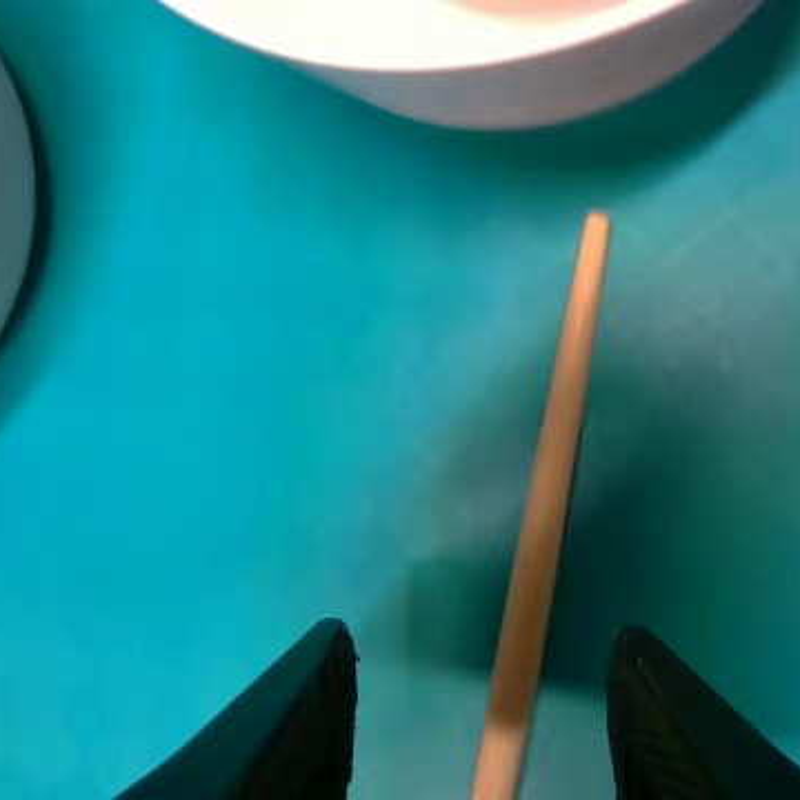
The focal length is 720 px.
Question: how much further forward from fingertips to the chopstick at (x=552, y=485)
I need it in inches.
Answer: 1.2 inches

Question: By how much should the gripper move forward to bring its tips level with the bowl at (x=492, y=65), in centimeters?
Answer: 1.4 centimeters

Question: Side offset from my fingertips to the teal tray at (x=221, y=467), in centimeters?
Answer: 4.7 centimeters left

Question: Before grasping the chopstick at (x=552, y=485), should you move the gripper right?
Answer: yes

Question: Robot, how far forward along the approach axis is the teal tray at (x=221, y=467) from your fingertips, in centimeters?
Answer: 4.2 centimeters

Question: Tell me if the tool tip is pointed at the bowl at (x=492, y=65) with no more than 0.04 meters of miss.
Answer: no

